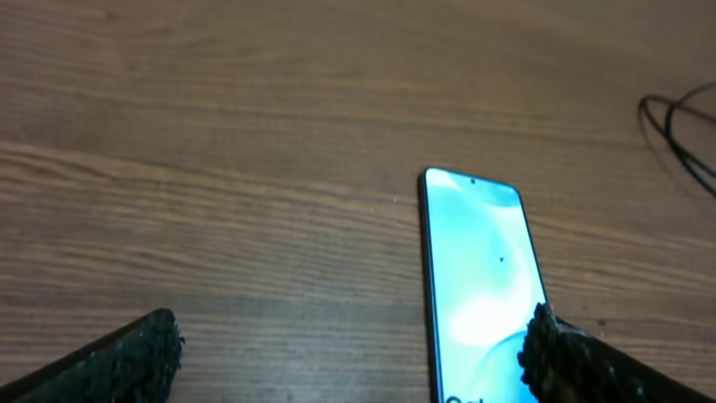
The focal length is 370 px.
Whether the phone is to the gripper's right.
Yes.
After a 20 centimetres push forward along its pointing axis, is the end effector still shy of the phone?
No.
